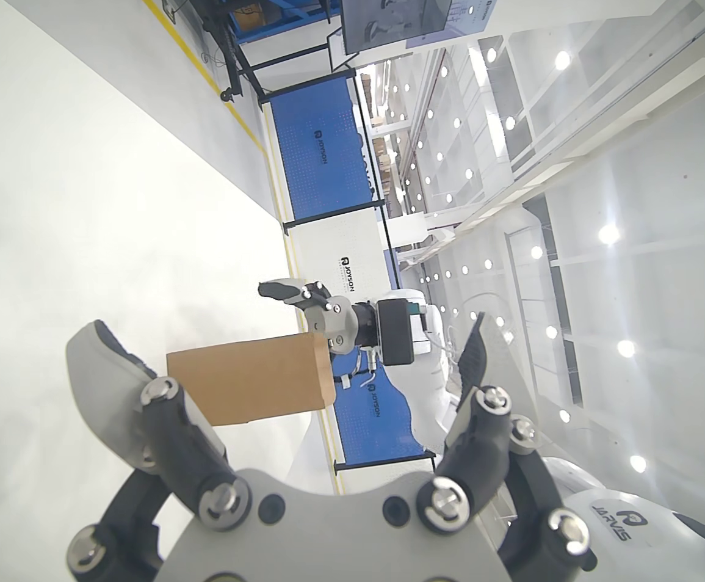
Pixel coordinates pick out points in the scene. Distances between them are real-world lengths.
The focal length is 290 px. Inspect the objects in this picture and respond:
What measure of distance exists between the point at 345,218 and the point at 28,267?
3081 millimetres

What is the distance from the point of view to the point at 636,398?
3904mm

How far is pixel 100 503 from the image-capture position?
0.595ft

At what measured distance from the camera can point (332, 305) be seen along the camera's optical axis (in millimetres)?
354

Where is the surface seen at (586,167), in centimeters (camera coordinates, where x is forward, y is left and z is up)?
(395.5, -312.9, 165.5)

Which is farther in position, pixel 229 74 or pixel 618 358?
pixel 618 358

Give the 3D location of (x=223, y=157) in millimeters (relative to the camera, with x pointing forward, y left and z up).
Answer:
(2067, 932, 962)

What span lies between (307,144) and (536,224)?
389.7 centimetres

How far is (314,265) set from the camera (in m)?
3.218

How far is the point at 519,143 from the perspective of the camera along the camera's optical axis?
4548 millimetres

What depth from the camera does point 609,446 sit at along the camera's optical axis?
4.336m

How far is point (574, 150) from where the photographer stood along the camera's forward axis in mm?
3766

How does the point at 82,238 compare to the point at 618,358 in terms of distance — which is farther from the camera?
the point at 618,358

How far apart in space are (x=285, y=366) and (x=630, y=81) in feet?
15.452

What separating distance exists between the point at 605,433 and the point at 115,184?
632.8 centimetres

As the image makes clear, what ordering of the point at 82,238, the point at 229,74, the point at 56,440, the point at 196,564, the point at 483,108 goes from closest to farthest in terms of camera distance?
the point at 196,564, the point at 56,440, the point at 82,238, the point at 229,74, the point at 483,108

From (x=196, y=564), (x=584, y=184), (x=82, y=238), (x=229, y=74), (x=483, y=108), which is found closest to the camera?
(x=196, y=564)

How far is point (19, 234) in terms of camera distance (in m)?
0.163

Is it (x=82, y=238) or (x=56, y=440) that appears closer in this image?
(x=56, y=440)

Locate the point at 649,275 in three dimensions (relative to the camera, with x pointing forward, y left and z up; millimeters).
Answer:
(3518, -3612, 192)

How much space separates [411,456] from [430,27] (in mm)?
3827

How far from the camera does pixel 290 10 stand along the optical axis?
2339mm

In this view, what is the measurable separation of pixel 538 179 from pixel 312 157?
335.9 cm
